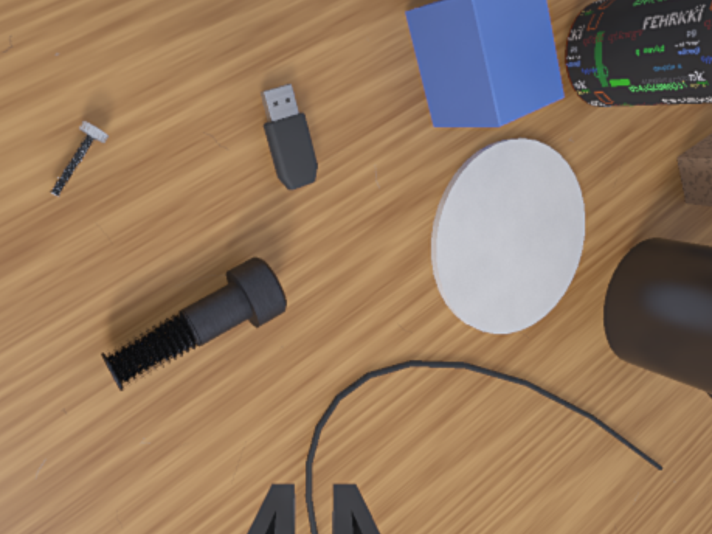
Based on this photo, what's the distance between the block near 487,53 and the spot at pixel 84,356? -> Around 188mm.
Which is at a greater distance from the camera, the block near 487,53 or the coaster near 508,235? -> The coaster.
Where along the depth axis is the spot at pixel 193,236, counting from the camera? -> Around 238mm.
What is the depth value of the USB stick near 289,138? -> Around 242mm.
which one closer to camera, the bolt near 203,320 or the spot at pixel 625,516? -> The bolt near 203,320.
The spot at pixel 202,339 is how far from the camera? -> Around 227mm.
